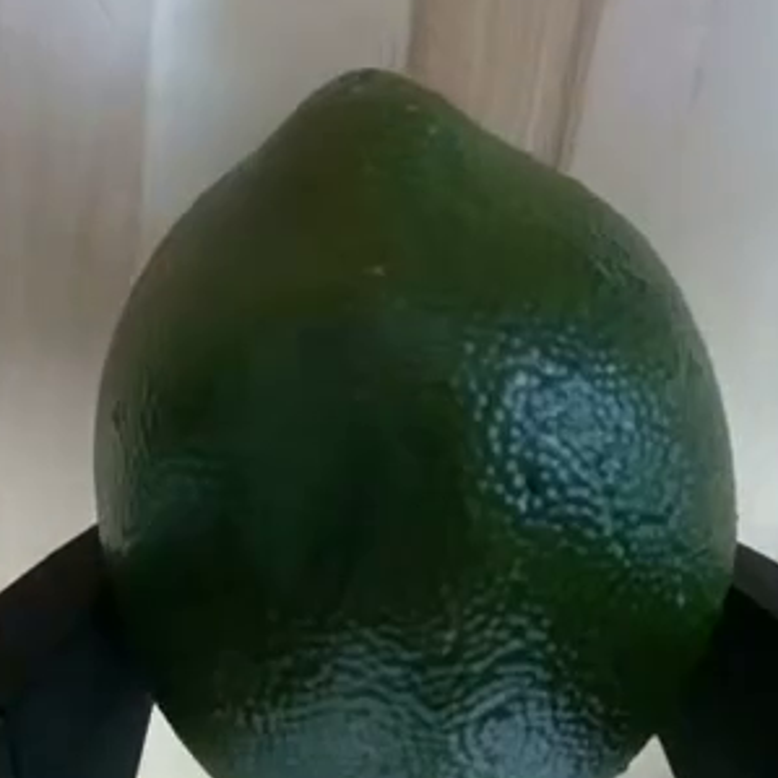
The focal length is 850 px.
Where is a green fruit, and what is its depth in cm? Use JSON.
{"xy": [417, 451], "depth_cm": 6.6}
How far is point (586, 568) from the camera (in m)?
0.069
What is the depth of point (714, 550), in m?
0.076
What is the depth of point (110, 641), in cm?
7.9
